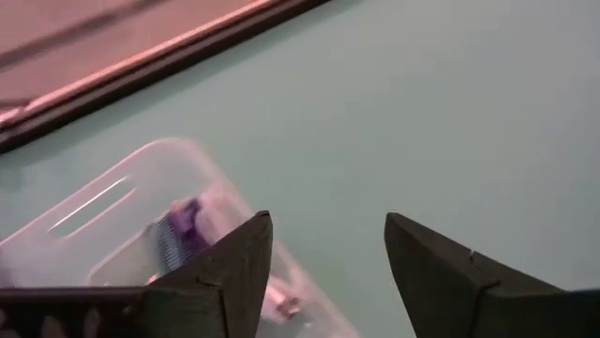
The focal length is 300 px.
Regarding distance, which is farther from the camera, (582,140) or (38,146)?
(582,140)

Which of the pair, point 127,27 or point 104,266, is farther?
point 127,27

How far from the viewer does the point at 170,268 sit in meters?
0.226

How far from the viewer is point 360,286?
0.236m

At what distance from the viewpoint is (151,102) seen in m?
0.276

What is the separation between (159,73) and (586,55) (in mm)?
451

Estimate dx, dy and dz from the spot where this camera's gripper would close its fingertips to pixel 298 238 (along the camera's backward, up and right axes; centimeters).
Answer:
(-13.5, -3.4, -1.3)

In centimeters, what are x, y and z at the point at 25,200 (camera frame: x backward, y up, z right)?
(-23.9, -2.3, -22.0)

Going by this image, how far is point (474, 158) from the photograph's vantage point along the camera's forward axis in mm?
281

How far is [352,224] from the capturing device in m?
0.252

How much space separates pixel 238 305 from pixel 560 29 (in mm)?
457

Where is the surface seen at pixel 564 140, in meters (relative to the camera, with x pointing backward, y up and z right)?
(-0.294, 0.031, 0.257)

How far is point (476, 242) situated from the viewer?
0.832ft

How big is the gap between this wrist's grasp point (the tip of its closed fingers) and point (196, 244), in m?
0.152

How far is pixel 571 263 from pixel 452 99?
0.572ft

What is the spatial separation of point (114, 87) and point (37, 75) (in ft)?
0.273

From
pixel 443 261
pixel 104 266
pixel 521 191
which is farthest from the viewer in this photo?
pixel 521 191

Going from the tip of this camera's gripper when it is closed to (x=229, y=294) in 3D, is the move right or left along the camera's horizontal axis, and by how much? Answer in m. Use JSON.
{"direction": "left", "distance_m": 0.025}

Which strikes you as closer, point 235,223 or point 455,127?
point 235,223

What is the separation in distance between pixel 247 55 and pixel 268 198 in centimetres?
14.7

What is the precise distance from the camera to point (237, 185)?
0.839 feet

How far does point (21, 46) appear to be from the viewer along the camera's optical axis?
0.959 ft

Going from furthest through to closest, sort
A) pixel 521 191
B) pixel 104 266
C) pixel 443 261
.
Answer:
pixel 521 191 > pixel 104 266 > pixel 443 261

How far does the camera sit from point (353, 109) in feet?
0.947

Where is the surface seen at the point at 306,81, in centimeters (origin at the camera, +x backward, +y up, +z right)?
(-29.5, 8.8, 0.3)

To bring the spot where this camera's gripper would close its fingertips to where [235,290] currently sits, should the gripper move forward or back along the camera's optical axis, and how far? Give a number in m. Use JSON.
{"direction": "back", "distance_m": 0.046}

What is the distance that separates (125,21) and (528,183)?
42.9 cm
